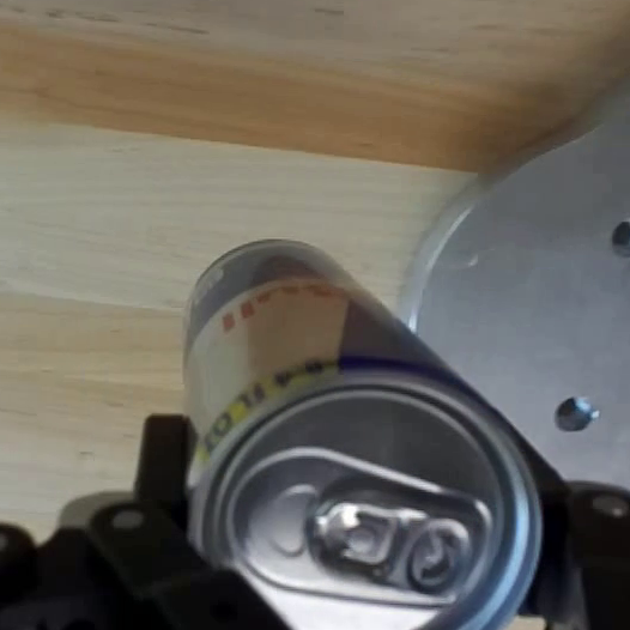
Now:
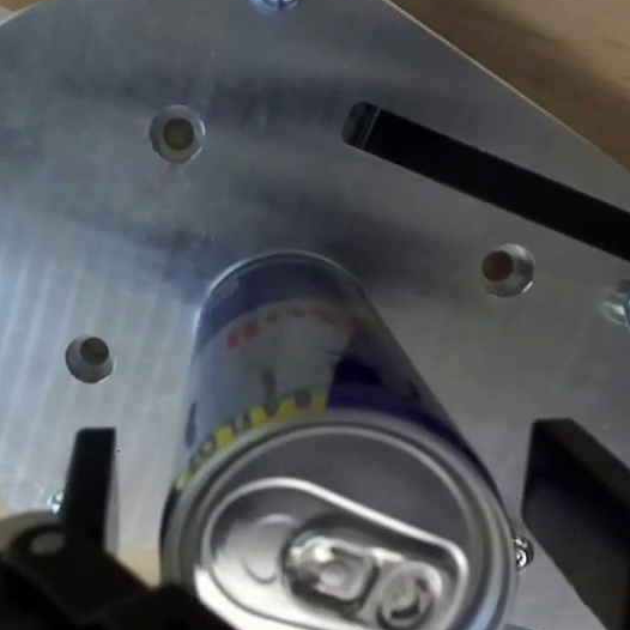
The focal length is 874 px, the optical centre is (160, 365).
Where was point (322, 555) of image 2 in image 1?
moved
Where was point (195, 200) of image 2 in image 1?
out of view
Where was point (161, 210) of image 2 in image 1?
[624, 294]
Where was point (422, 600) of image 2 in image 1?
moved
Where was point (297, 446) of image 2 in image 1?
moved
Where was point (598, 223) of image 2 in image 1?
out of view
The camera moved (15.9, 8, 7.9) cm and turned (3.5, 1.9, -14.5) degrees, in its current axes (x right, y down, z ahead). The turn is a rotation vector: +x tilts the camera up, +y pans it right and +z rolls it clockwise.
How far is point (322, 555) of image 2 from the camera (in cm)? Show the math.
Match in image 1: it moved, so can't triangulate
Depth ≈ 13.6 cm
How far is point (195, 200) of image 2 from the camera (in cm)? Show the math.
Match in image 1: out of view, so can't triangulate
Depth ≈ 24.8 cm
